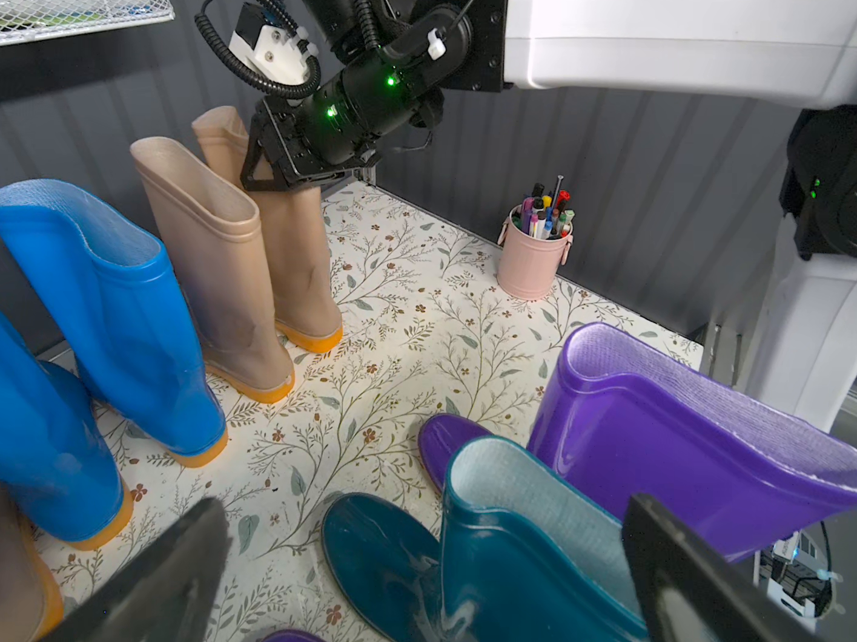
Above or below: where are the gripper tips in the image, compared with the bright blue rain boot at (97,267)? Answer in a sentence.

The gripper tips appear below the bright blue rain boot at (97,267) in the image.

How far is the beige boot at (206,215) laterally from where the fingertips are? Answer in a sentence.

The side offset from the fingertips to the beige boot at (206,215) works out to 16.9cm to the left.

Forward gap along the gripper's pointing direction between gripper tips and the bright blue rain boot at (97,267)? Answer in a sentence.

The along-axis distance from the fingertips to the bright blue rain boot at (97,267) works out to 18.7cm.

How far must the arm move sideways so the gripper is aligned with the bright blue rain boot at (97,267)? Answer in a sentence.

Lining my fingers up with the bright blue rain boot at (97,267) takes a sideways move of 21.9cm to the left.

